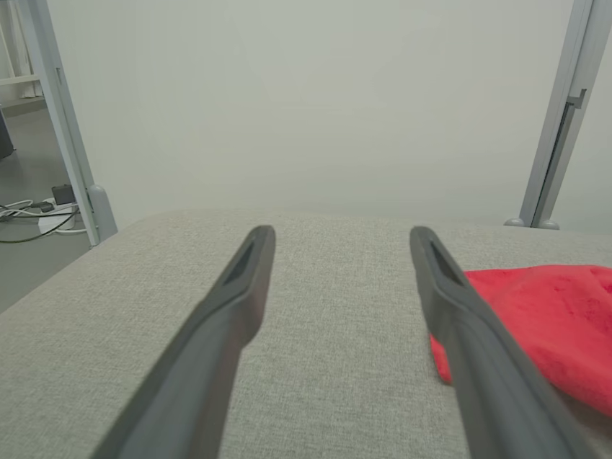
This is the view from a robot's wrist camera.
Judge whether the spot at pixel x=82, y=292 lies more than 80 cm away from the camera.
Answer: No
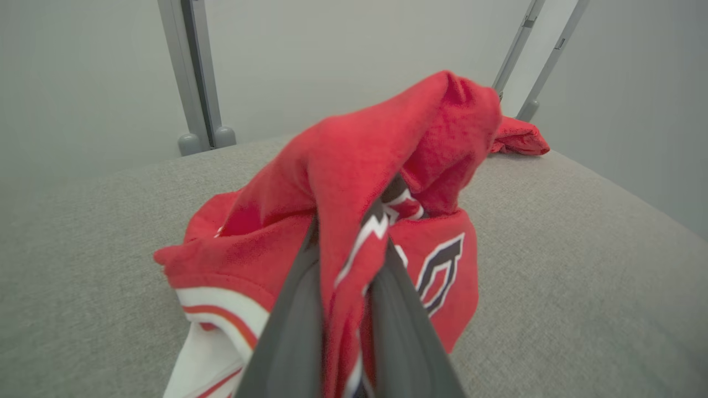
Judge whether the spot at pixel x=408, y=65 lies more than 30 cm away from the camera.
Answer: Yes
